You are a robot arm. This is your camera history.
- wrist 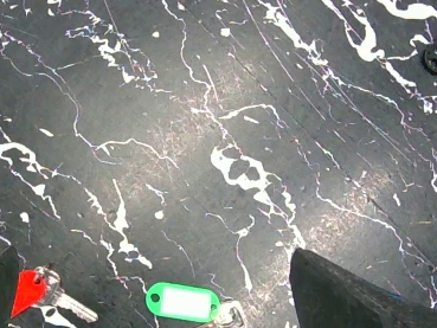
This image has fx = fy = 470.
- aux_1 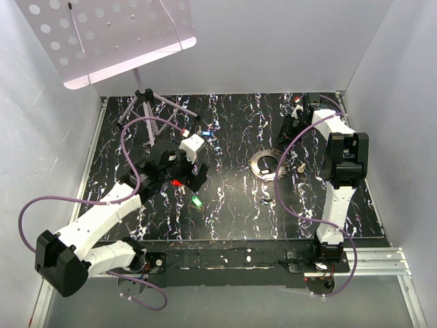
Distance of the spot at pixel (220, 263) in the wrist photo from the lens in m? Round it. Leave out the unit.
0.31
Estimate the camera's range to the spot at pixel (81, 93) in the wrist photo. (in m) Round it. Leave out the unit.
0.32
